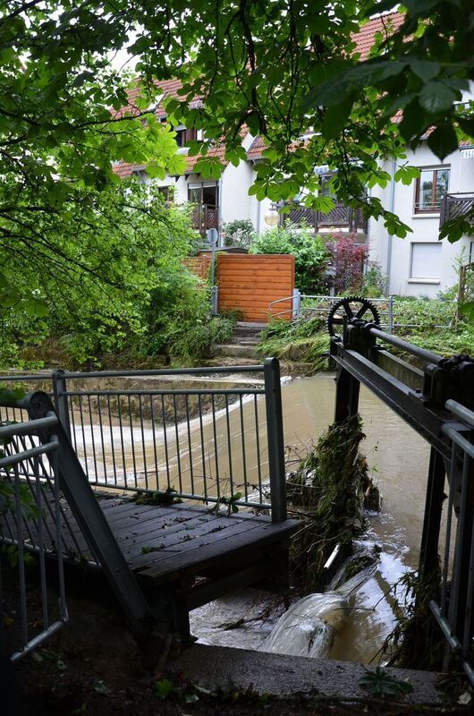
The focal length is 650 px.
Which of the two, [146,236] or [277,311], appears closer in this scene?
[146,236]

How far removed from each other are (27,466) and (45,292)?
18.0 feet

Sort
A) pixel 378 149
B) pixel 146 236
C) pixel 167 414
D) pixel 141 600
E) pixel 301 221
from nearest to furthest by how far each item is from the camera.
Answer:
pixel 141 600
pixel 378 149
pixel 146 236
pixel 167 414
pixel 301 221

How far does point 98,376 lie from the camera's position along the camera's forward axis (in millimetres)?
6312

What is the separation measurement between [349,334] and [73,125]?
3216 millimetres

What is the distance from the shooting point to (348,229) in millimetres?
28938

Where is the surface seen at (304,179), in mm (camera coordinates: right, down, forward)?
(622, -1644, 6004)

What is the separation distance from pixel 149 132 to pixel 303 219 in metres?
22.1

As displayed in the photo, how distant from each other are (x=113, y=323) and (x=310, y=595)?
238 inches

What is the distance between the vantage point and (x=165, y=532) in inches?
193

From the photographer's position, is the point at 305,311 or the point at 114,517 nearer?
the point at 114,517

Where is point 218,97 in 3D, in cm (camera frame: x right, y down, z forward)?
(-14, -204, 511)

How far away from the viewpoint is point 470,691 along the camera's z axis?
8.91 ft

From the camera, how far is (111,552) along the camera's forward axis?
351 cm

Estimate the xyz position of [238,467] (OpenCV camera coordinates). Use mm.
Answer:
(24, 1960, 11656)

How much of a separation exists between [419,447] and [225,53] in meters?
8.23

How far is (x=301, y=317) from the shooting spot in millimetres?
22078

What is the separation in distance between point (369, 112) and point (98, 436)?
10.7m

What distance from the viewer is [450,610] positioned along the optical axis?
9.95ft

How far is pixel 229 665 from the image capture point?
3.40 m

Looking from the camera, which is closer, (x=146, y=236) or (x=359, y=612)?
(x=359, y=612)

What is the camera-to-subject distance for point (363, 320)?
6.69 m

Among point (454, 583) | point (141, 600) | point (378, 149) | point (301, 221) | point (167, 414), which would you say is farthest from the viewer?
point (301, 221)
